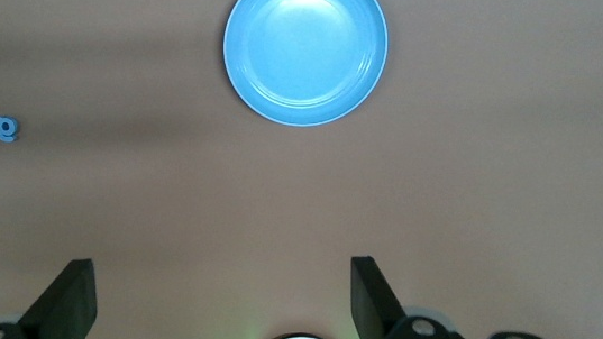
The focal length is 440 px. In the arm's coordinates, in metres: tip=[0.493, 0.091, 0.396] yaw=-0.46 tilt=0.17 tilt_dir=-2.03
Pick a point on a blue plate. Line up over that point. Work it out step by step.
Blue plate: pixel (307, 31)
Going straight down, the gripper lands at: (240, 67)
Error right in the image ≈ 0.082 m
Error up in the image ≈ 0.041 m
Image right, in the arm's axes = (cos(yaw), sin(yaw)) = (cos(-0.46), sin(-0.46)) = (0.896, -0.444)
Image up, in the arm's axes = (-sin(yaw), cos(yaw)) = (0.444, 0.896)
Move = error right × image right + error up × image up = 0.082 × (0.896, -0.444) + 0.041 × (0.444, 0.896) = (0.092, 0.000) m
Target = tip + move = (0.493, 0.091) + (0.092, 0.000) = (0.585, 0.091) m
Length of the move = √(0.092² + 0.000²) = 0.092 m
Lined up before moving (within 0.02 m)? 0.092 ≥ 0.02, so no
